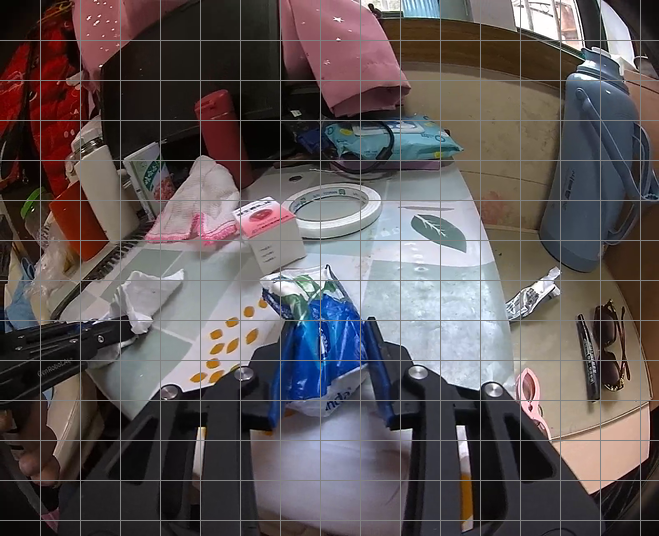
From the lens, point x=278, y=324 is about 155 mm away.
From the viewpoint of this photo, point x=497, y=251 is 364 mm away.
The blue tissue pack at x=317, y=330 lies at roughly 111 mm from the camera.
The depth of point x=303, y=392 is 94 mm.
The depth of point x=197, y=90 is 315 mm.
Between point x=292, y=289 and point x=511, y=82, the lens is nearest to point x=292, y=289.
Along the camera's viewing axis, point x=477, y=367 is 107 mm out.
